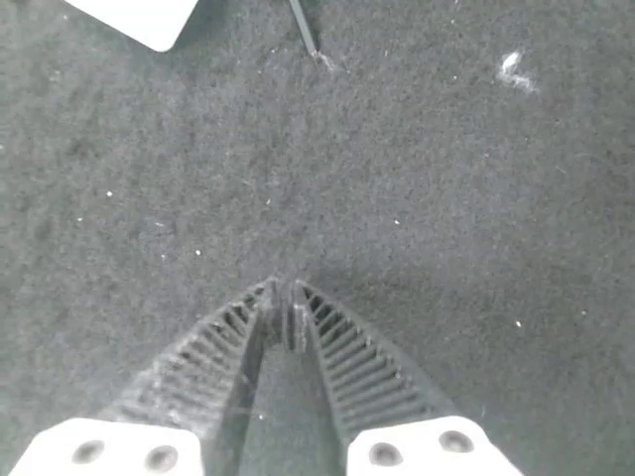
**What is the Euclidean distance between the spot at pixel (246, 141) and the white block seen at (138, 17) (m)?**
0.048

**How far away does the spot at pixel (415, 275) sit from the point where this was shot (m)?**
0.132

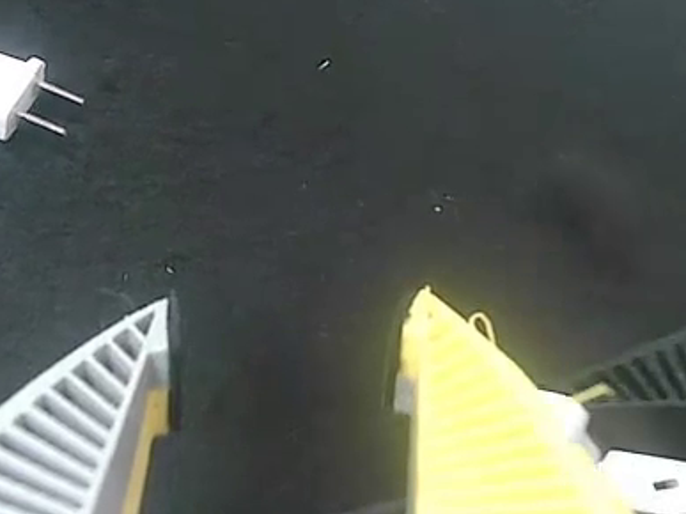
**What is the Euclidean distance between the spot at pixel (343, 110) and the table seen at (424, 4) (m)?**
0.071

**How far away does the table seen at (424, 4) sit from the point where this was shot (m)?**
0.307

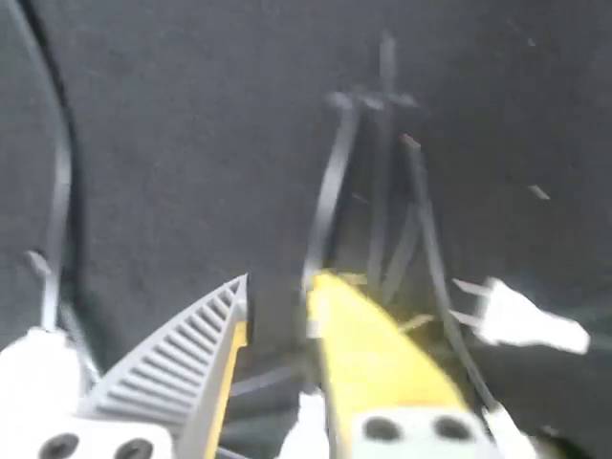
**What is the Euclidean distance between the blurred white plug seen at (521, 319) and the spot at pixel (494, 303) (m)?**
0.013

**How far away does the blurred white plug seen at (521, 319) sit from the point where this was shot (m)?**
0.174

